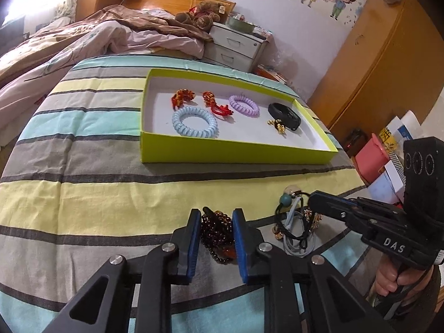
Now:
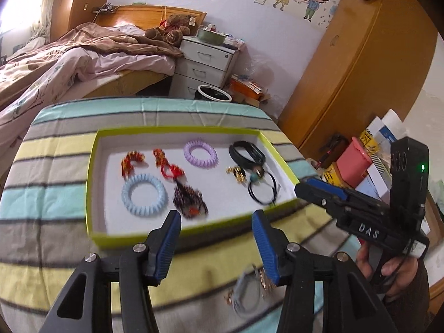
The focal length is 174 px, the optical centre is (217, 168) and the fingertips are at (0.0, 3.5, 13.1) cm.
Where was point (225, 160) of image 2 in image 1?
[265, 115]
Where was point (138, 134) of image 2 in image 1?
[187, 80]
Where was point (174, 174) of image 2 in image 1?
[223, 113]
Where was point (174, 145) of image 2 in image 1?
[219, 96]
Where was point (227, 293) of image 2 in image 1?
[274, 226]
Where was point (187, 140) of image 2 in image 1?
[231, 94]
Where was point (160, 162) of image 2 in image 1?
[209, 102]
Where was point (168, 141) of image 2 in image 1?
[214, 90]
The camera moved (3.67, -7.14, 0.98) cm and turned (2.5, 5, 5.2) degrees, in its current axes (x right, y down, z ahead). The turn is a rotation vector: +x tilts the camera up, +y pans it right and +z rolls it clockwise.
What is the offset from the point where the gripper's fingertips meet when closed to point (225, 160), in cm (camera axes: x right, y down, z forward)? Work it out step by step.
Match in image 1: (265, 115)
Lens distortion: too large to triangulate
Estimated depth ≈ 27.7 cm
Right of the camera = (x - centre x) * depth / focal length = (225 - 217) * 27.7 / 174 = 1.3 cm
Down from the camera = (y - centre y) * depth / focal length = (160 - 168) * 27.7 / 174 = -1.3 cm
From the fingertips = (right, down, depth) - fingertips = (1.3, -1.3, 27.7) - (0.0, 3.5, 13.1) = (1.3, -4.8, 14.6) cm
If I closed now, would that point be between the fingertips? no
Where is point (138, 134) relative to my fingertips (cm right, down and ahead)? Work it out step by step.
Match in image 1: (187, 80)
Lens distortion: too large to triangulate
Estimated depth ≈ 22.7 cm
Right of the camera ≈ -11.3 cm
Down from the camera ≈ -4.8 cm
From the fingertips = (right, down, depth) - fingertips = (-11.3, -4.8, 22.7) - (0.0, 3.5, 13.1) = (-11.3, -8.3, 9.6) cm
If I closed now, would that point be between the fingertips? no
